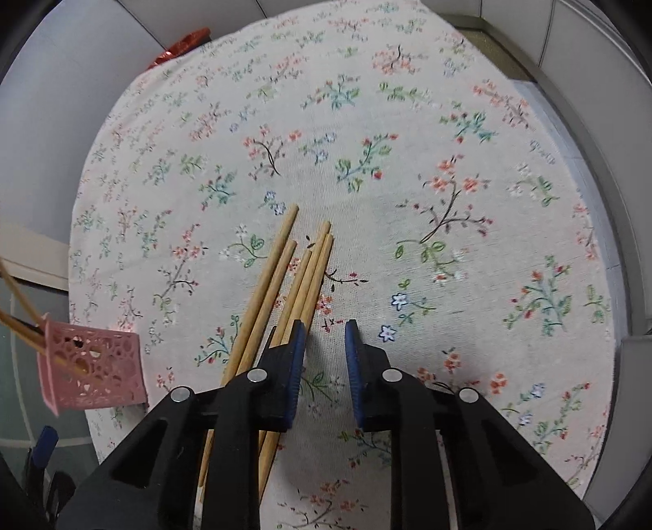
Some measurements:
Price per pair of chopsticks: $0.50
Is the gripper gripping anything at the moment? No, its two fingers are open with nothing gripped between them.
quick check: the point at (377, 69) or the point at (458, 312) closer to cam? The point at (458, 312).
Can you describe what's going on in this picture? A black two-fingered gripper reaches over a round table covered with a white cloth printed with small flowers and leaves. Several light wooden sticks lie in a loose bundle near the left finger, and a pink perforated basket holding more sticks sits at the left edge. A red object is partly visible at the far edge of the table.
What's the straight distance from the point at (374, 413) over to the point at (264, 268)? 110 millimeters.
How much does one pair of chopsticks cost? One pair of chopsticks costs $0.50.
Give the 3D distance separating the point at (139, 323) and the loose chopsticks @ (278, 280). 156 millimeters.
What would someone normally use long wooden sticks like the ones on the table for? Picking up food, as chopsticks
